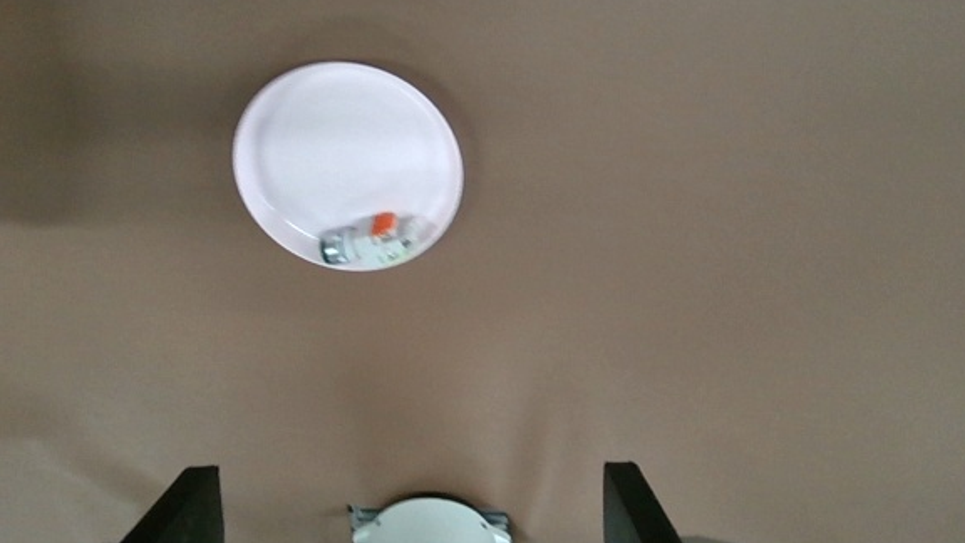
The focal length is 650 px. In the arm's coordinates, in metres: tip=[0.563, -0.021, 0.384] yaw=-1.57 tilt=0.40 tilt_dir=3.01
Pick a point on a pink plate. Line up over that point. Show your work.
Pink plate: at (344, 134)
Spot straight below the gripper: (464, 68)
Error right in the image ~ -0.097 m
Error up in the image ~ -0.053 m
Image right, in the arm's axes = (cos(yaw), sin(yaw)) = (cos(-1.57), sin(-1.57)) = (0.001, -1.000)
Image up, in the arm's axes = (-sin(yaw), cos(yaw)) = (1.000, 0.001)
Move = error right * image right + error up * image up = -0.097 * (0.001, -1.000) + (-0.053) * (1.000, 0.001) = (-0.053, 0.097) m
Target = tip + move = (0.563, -0.021) + (-0.053, 0.097) = (0.510, 0.076) m
Distance to move = sqrt((-0.053)**2 + 0.097**2) = 0.111 m
Already lined up (within 0.02 m)? 0.111 >= 0.02, so no
